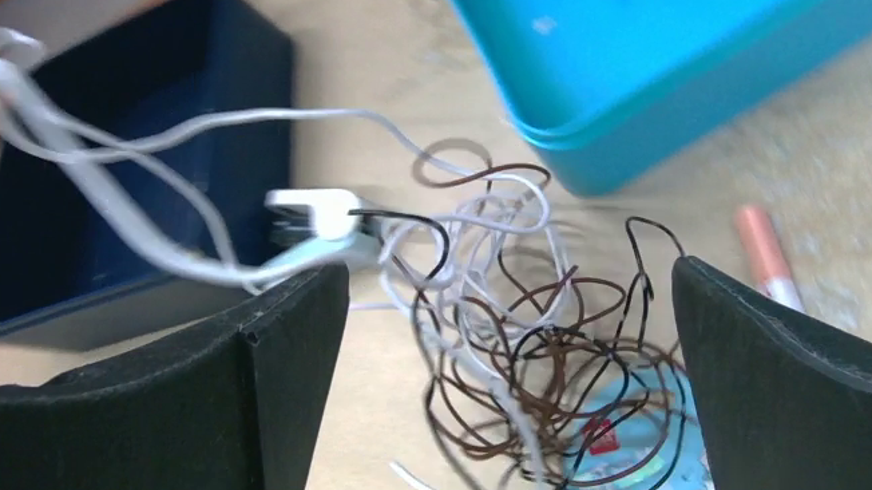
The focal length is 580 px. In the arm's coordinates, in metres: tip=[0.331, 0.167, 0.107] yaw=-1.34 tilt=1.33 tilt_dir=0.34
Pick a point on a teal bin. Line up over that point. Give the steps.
Teal bin: pixel (627, 64)
Going straight down, the gripper lands at: (611, 340)
Gap right in the image ≈ 0.019 m
Gap up in the image ≈ 0.127 m
Image right, in the arm's axes = (cos(yaw), sin(yaw)) = (cos(-1.34), sin(-1.34)) = (0.229, -0.973)
Image up, in the arm's axes = (-sin(yaw), cos(yaw)) = (0.973, 0.229)
Move = gap right × image right + gap up × image up = 0.019 × (0.229, -0.973) + 0.127 × (0.973, 0.229) = (0.128, 0.011) m
Goal = tip + move = (0.331, 0.167) + (0.128, 0.011) = (0.459, 0.178) m
Length of the move = √(0.128² + 0.011²) = 0.128 m
Lined up before moving (within 0.02 m)? 0.128 ≥ 0.02, so no
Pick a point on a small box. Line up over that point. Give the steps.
Small box: pixel (56, 242)
Going straight down, the gripper lands at: (611, 340)
Gap right in the image ≈ -0.358 m
Gap up in the image ≈ 0.083 m
Image right, in the arm's axes = (cos(yaw), sin(yaw)) = (cos(-1.34), sin(-1.34)) = (0.229, -0.973)
Image up, in the arm's axes = (-sin(yaw), cos(yaw)) = (0.973, 0.229)
Move = gap right × image right + gap up × image up = -0.358 × (0.229, -0.973) + 0.083 × (0.973, 0.229) = (-0.001, 0.367) m
Goal = tip + move = (0.331, 0.167) + (-0.001, 0.367) = (0.330, 0.534) m
Length of the move = √((-0.001)² + 0.367²) = 0.367 m
Lined up before moving (within 0.02 m)? 0.367 ≥ 0.02, so no
